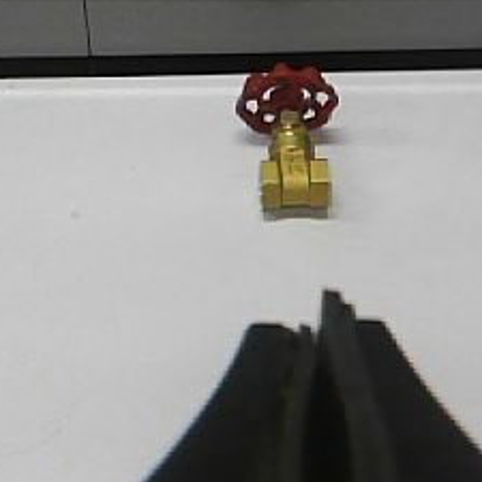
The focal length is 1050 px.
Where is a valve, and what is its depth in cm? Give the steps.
Position in the image: (290, 101)
Endpoints: (287, 65), (287, 206)
Size in pixels = 206 - 65 = 141 px
True size ≈ 7.2 cm
Distance = focal length × true size / size in pixels = 1050 × 7.2 / 141 = 53.6 cm
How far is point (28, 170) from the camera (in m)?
0.531
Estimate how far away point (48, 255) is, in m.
0.485
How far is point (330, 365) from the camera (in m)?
0.112
